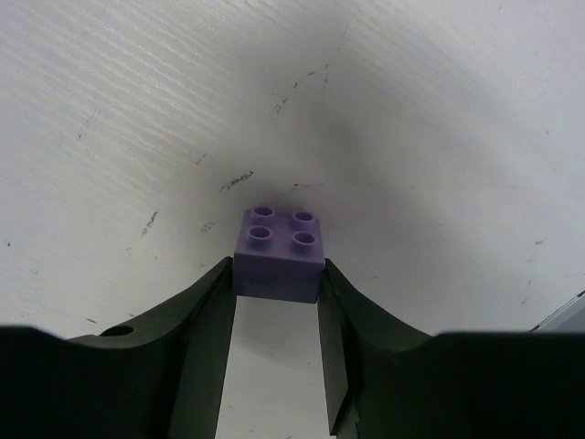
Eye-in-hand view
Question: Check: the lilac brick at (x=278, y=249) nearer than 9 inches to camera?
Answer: Yes.

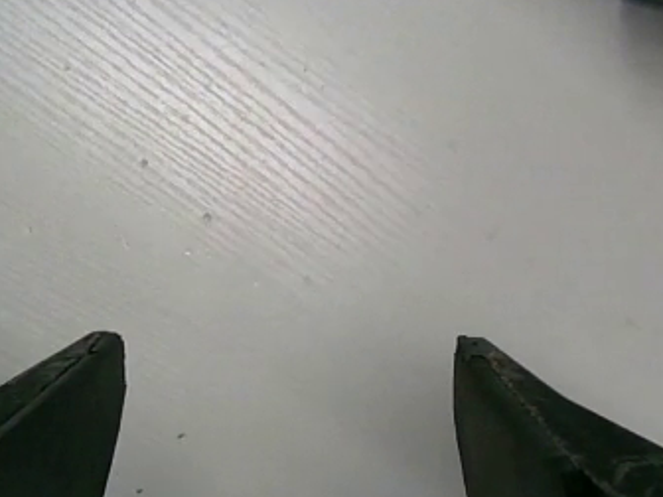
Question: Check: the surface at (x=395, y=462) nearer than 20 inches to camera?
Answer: Yes.

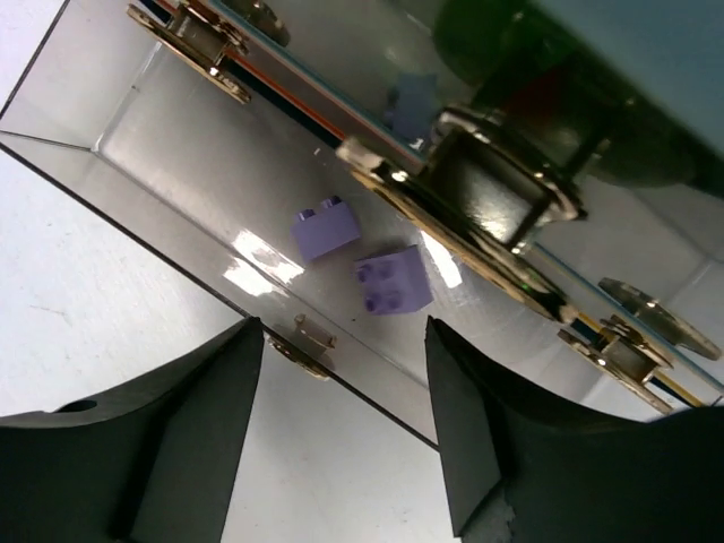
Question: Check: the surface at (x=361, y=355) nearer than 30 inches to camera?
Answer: Yes.

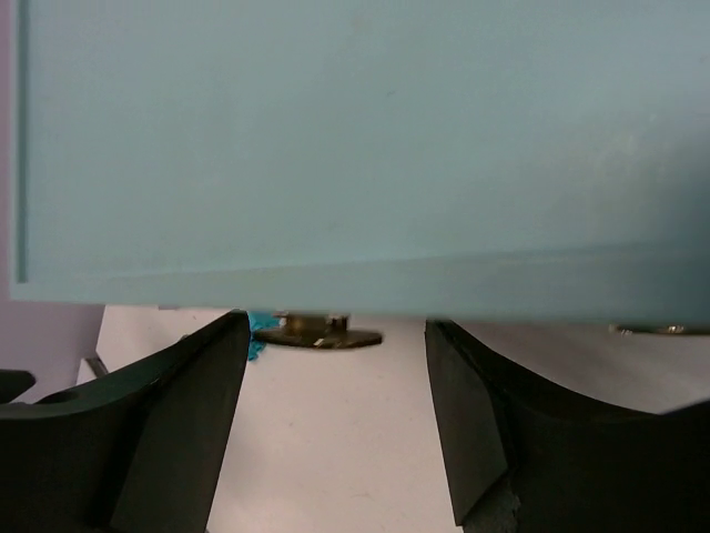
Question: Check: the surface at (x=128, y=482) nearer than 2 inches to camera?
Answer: No.

